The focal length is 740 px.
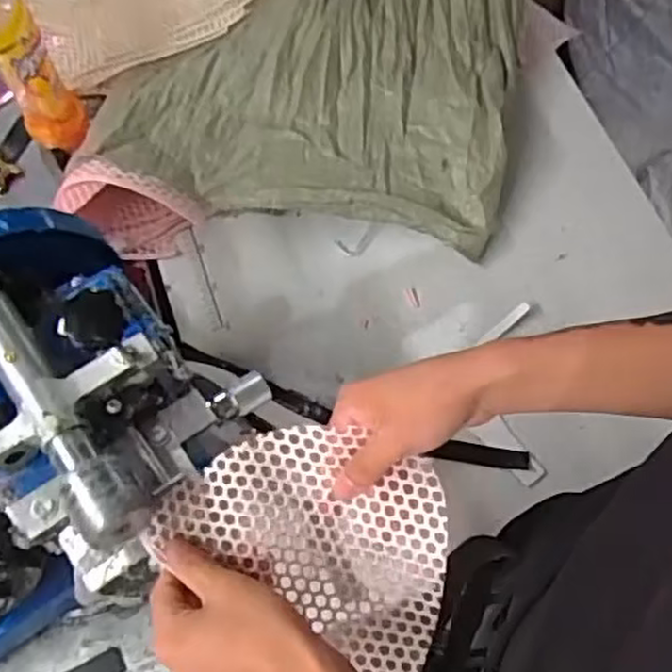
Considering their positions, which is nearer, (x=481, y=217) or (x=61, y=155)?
(x=481, y=217)

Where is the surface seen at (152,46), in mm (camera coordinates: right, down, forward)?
(-207, -327, 891)

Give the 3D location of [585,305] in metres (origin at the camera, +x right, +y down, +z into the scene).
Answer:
(0.257, -0.030, 0.749)

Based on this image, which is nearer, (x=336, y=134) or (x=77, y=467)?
(x=77, y=467)

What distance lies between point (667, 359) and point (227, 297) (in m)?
0.48

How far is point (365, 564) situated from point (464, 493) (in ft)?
0.72

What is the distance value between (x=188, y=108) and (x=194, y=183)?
90mm

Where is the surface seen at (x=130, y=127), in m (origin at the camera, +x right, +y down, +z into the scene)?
(-0.199, -0.201, 0.758)

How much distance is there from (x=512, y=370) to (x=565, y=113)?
1.759 ft

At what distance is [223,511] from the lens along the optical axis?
1.545ft

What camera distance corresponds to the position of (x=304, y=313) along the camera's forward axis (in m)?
0.77

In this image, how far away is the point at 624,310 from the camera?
74.0 centimetres

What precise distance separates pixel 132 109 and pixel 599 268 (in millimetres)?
504

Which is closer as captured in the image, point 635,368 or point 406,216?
point 635,368

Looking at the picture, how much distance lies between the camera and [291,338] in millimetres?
757

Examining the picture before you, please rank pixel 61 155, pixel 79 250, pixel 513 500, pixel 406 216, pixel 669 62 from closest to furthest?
pixel 79 250 < pixel 513 500 < pixel 406 216 < pixel 61 155 < pixel 669 62

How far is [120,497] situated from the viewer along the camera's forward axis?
439mm

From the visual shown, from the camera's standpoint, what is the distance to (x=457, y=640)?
1.549 feet

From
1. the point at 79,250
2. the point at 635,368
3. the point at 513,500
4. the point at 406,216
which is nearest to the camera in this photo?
the point at 635,368

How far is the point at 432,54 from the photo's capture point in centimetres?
85.3

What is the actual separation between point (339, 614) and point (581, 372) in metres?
0.22

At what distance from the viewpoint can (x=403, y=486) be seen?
0.47 metres

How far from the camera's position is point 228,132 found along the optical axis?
0.80 metres
